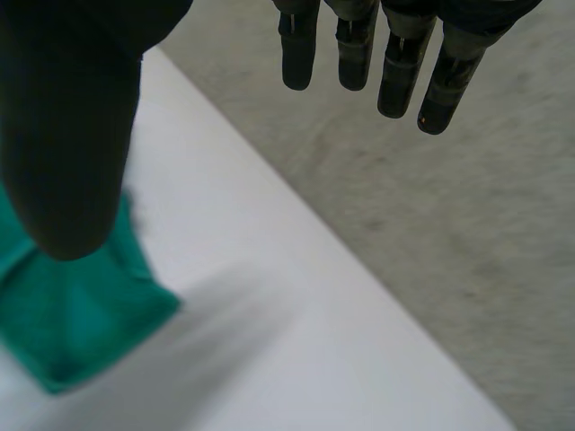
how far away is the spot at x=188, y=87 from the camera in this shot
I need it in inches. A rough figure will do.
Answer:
30 inches
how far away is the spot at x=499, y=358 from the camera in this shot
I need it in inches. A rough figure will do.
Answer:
24 inches
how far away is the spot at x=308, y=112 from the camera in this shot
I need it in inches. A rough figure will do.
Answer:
28 inches
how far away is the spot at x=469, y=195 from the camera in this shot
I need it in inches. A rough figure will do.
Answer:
23 inches
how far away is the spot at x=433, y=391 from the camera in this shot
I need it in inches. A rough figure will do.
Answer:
21 inches
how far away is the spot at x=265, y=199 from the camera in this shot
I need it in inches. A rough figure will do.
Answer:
25 inches
